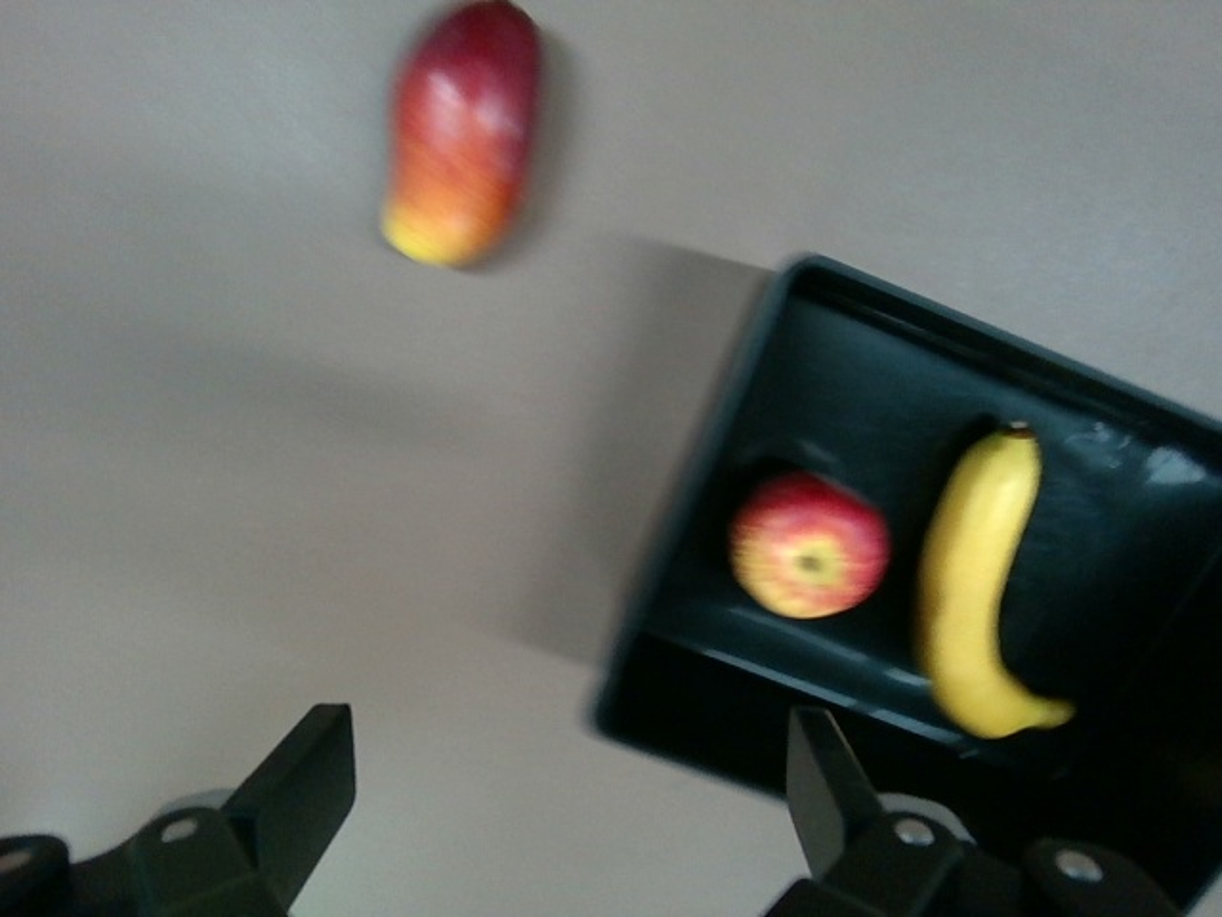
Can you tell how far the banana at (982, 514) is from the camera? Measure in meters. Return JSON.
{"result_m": 0.381}
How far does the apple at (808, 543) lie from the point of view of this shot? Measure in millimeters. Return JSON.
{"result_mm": 356}
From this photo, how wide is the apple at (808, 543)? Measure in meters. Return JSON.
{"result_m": 0.077}
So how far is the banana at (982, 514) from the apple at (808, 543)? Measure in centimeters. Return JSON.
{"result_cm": 10.0}
